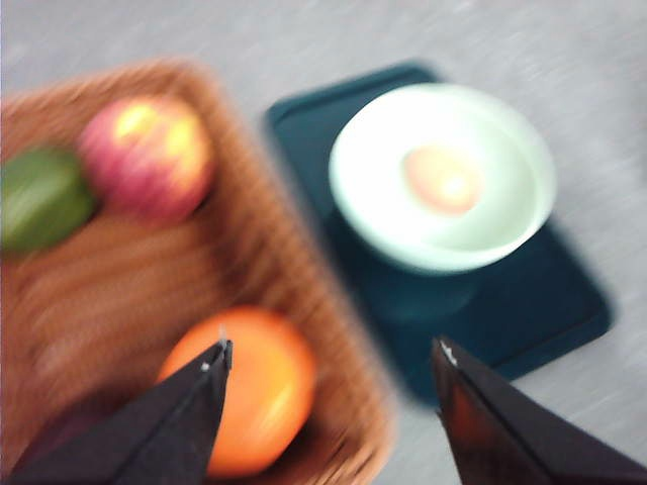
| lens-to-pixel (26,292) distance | 0.29 meters. |
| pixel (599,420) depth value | 0.29 meters. |
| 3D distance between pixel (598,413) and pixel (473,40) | 0.34 meters. |
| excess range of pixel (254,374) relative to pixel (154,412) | 0.13 meters. |
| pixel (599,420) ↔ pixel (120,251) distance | 0.33 meters. |
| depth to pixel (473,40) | 0.45 meters. |
